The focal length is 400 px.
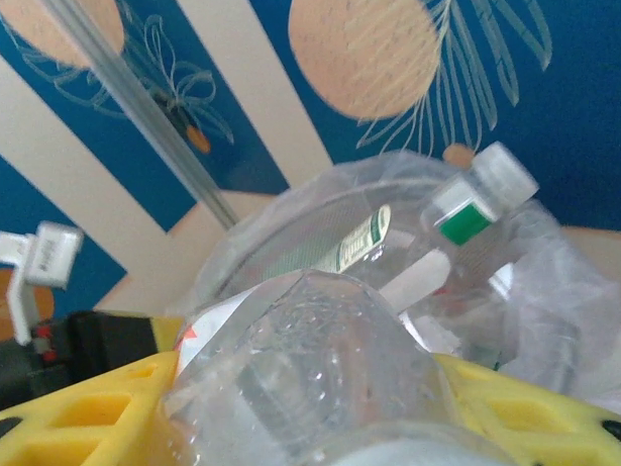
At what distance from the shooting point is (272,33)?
44.9cm

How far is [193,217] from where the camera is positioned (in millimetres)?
869

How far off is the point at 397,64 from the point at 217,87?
30.6 centimetres

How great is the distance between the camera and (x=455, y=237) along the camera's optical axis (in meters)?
0.26

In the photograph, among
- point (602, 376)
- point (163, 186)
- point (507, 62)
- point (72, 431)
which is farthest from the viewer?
point (163, 186)

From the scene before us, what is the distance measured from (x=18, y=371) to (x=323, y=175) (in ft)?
0.83

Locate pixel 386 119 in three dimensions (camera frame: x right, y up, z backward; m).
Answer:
(0.085, 0.126, -0.445)

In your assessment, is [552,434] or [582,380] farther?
[582,380]

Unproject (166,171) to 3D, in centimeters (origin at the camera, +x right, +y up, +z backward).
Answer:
(-29.7, 12.7, -81.0)

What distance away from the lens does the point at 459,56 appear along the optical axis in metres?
0.34

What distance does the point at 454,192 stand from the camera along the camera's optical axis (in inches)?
10.01

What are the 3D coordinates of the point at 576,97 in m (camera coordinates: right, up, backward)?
(0.208, 0.106, -0.311)

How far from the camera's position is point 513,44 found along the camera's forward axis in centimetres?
31.0

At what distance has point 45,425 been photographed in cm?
6.1

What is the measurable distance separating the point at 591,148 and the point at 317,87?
284mm

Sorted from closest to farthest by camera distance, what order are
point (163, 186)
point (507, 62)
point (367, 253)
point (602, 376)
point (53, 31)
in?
1. point (602, 376)
2. point (367, 253)
3. point (507, 62)
4. point (53, 31)
5. point (163, 186)

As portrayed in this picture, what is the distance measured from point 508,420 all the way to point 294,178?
0.60 metres

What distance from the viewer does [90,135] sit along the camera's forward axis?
2.306ft

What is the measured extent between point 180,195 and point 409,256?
0.67 metres

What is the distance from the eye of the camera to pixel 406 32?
354 millimetres

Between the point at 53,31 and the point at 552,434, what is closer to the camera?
the point at 552,434

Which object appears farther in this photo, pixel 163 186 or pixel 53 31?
pixel 163 186

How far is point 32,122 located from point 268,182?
1.308 ft
